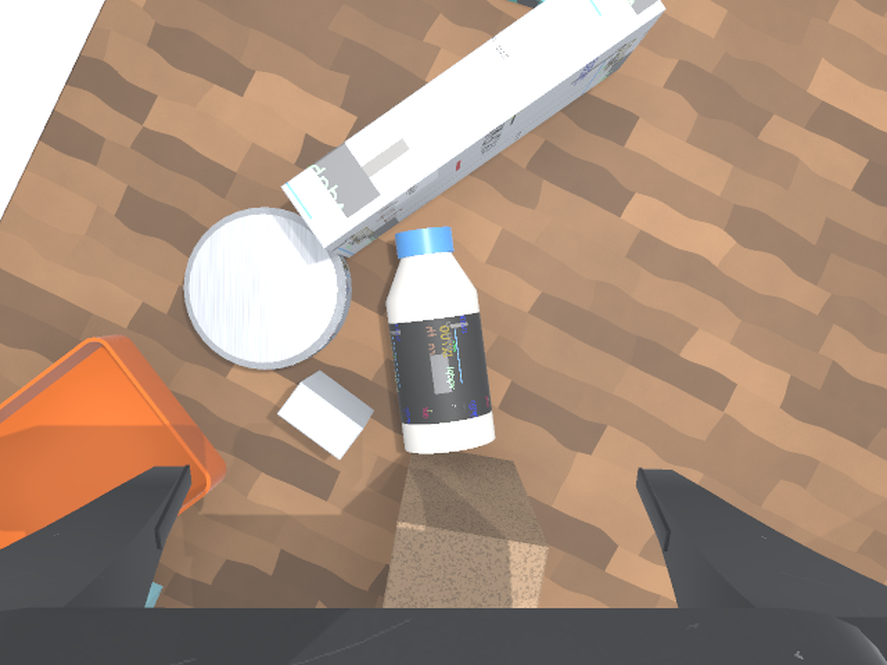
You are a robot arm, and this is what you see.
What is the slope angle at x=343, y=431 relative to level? 0 degrees
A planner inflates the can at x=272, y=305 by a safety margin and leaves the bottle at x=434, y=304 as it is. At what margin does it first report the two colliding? 0.8in
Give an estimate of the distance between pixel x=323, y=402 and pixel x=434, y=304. 2.9in
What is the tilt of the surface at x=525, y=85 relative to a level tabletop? 0 degrees
